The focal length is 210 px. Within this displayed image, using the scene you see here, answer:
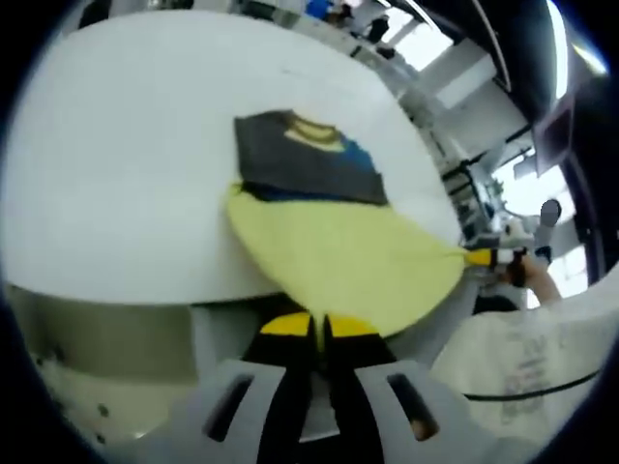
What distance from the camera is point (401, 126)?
0.80 m

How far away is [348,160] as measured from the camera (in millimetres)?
431

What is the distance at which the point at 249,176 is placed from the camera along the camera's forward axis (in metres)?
0.27

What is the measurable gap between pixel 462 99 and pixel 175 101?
16.876 ft

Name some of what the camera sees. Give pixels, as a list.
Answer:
- white table [117, 174]

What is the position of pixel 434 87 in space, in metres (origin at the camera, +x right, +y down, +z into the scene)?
(2.434, -2.864, 3.029)

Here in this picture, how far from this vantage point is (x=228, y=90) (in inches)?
13.18

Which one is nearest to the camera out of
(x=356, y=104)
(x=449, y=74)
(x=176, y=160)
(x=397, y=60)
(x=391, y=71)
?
(x=176, y=160)

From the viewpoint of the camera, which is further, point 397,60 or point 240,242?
point 397,60

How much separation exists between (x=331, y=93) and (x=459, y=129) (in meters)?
4.98

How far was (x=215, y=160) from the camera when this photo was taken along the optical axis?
10.54 inches

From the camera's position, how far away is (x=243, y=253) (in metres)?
0.24

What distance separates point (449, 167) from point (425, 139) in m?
2.23

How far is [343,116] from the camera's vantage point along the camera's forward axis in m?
0.52

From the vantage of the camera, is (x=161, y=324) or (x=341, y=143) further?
(x=341, y=143)

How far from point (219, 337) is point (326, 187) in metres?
0.29

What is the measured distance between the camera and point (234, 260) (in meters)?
0.23

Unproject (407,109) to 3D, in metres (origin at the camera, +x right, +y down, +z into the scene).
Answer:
(1.541, -1.978, 2.868)
